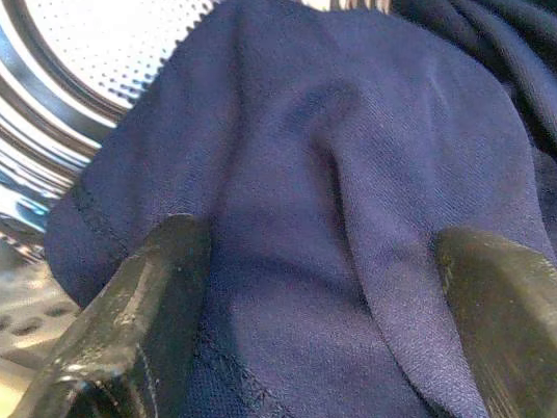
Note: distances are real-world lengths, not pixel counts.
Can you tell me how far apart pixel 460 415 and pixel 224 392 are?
0.162 feet

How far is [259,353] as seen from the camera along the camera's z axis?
9.5cm

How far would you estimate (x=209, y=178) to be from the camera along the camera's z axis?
11.4 cm

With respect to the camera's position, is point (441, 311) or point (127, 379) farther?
point (441, 311)

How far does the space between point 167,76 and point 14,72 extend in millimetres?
474

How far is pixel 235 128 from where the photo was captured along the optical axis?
0.117 m

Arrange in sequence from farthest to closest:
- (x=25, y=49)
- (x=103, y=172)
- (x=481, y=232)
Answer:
(x=25, y=49)
(x=103, y=172)
(x=481, y=232)

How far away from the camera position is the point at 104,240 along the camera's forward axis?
0.114 meters

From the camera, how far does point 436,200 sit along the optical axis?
104 millimetres

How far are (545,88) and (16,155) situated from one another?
22.09 inches

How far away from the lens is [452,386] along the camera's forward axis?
0.086 metres

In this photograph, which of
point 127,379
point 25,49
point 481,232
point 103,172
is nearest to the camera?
point 127,379

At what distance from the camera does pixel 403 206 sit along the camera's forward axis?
0.101 meters

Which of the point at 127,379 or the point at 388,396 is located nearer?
the point at 127,379

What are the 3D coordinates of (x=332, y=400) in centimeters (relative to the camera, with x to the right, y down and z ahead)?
(1.2, 4.2, 9.1)

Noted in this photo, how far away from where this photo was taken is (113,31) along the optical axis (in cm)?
51.2

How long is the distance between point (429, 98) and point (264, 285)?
70 mm

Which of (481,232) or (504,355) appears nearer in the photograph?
(504,355)

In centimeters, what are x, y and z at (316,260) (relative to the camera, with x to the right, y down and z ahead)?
(0.9, 1.2, 10.2)

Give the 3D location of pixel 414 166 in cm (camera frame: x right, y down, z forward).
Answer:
(3.3, -1.0, 10.3)

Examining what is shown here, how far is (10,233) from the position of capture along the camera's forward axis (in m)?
0.501

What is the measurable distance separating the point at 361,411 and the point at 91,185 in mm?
92
